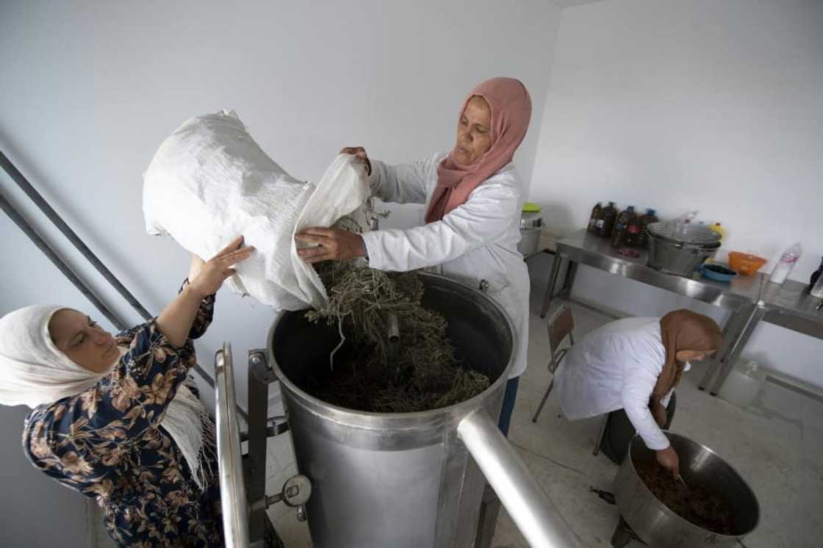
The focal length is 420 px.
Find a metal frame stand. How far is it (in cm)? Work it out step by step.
Location: (259, 456)
Edges: (258, 349), (271, 545)
Span in the image = sqrt((271 - 258)^2 + (545 - 349)^2) = 196 px
Actual span: about 52.1 cm
Depth = focal length * actual span / span in the image = 420 * 52.1 / 196 = 111.6 cm
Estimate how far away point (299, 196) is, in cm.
95.1
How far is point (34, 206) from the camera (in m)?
1.444
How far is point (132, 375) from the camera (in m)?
0.954
